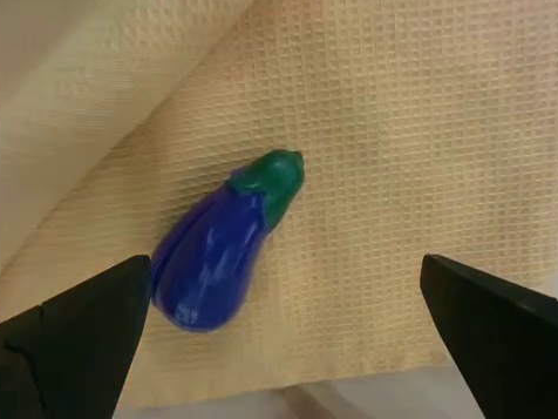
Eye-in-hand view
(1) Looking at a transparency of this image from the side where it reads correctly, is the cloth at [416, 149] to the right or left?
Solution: right
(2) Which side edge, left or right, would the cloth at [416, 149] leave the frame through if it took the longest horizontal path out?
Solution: left
